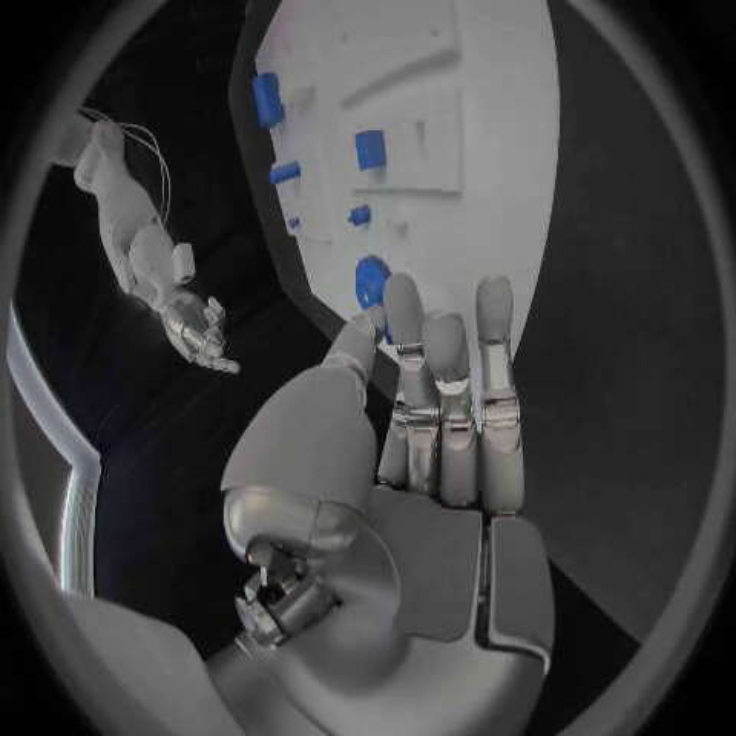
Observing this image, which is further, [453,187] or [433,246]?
[433,246]

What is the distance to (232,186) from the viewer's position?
74.6cm

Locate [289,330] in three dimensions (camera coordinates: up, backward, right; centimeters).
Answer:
(15.6, -98.7, -41.6)

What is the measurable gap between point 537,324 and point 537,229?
56mm

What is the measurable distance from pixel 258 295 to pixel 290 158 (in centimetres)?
108.3

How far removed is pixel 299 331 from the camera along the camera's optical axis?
0.958m

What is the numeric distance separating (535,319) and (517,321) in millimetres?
14

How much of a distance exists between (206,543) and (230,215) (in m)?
1.152

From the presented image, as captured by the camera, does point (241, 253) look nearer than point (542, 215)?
No

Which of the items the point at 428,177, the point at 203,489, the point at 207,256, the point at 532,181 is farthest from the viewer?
the point at 207,256

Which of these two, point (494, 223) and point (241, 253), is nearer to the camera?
point (494, 223)

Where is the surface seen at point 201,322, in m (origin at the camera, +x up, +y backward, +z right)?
(0.068, -0.302, -0.309)

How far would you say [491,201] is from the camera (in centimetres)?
10.5

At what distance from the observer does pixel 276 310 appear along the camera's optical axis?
3.718 feet

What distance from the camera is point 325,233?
259 millimetres

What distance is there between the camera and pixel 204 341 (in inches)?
10.50

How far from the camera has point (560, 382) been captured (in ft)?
0.410

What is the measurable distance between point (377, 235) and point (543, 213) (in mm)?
151

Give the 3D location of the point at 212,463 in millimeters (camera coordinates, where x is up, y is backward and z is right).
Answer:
(-289, -640, -617)

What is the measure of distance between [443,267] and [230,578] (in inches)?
30.26

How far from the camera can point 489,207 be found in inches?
4.24

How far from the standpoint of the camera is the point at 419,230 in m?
0.160

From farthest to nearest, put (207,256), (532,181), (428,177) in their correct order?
(207,256)
(428,177)
(532,181)
